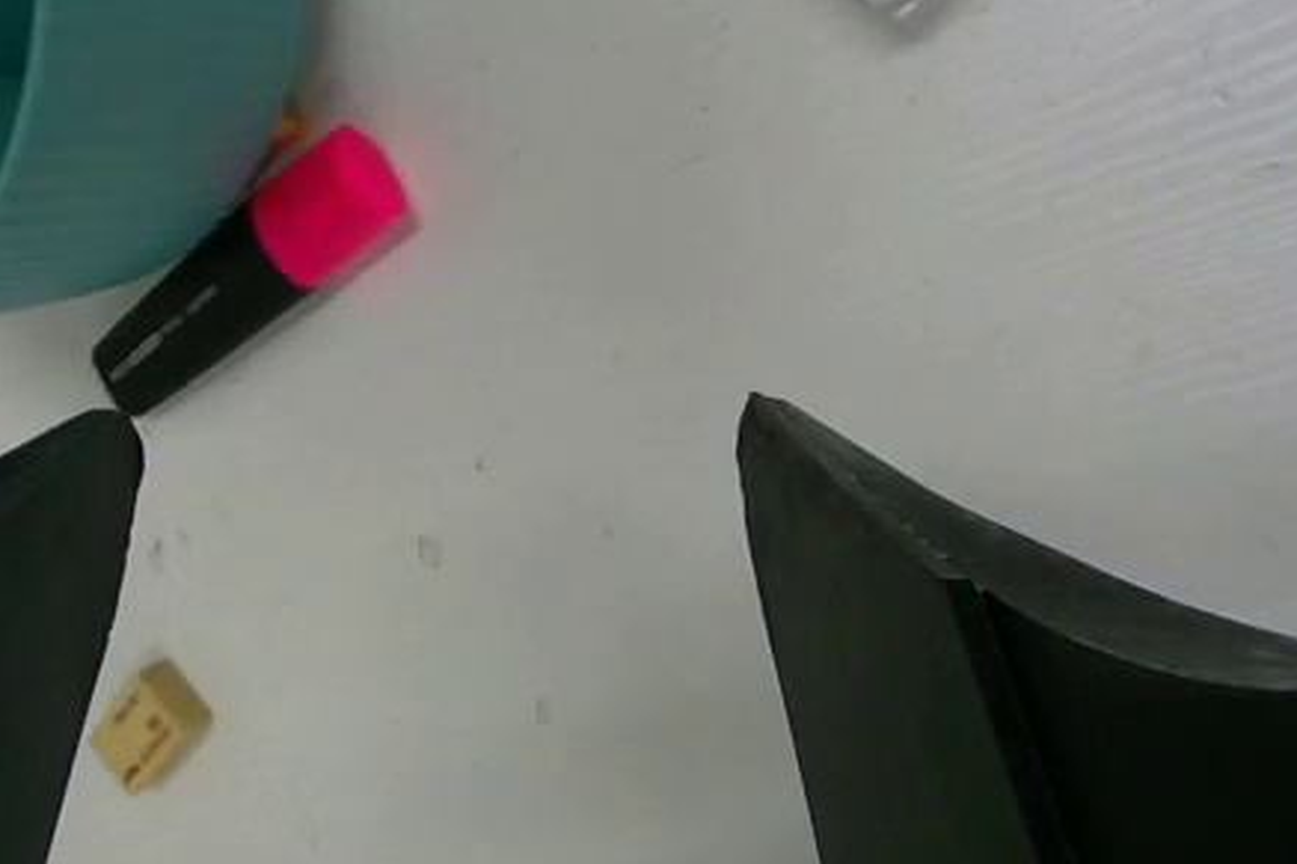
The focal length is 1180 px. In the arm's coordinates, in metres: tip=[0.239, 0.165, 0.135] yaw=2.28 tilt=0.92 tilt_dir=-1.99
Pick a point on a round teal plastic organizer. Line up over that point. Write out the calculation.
Round teal plastic organizer: pixel (13, 13)
Where the gripper would land: (715, 338)
Offset right in the picture ≈ -0.123 m
Offset up in the picture ≈ 0.069 m
Picture right, in the arm's axes = (cos(yaw), sin(yaw)) = (cos(2.28), sin(2.28)) = (-0.651, 0.759)
Picture up, in the arm's axes = (-sin(yaw), cos(yaw)) = (-0.759, -0.651)
Move = offset right × picture right + offset up × picture up = -0.123 × (-0.651, 0.759) + 0.069 × (-0.759, -0.651) = (0.028, -0.138) m
New position = tip + move = (0.239, 0.165) + (0.028, -0.138) = (0.267, 0.027) m
Length of the move = √(0.028² + (-0.138)²) = 0.141 m
Lined up to begin with (within 0.02 m)? 0.141 ≥ 0.02, so no
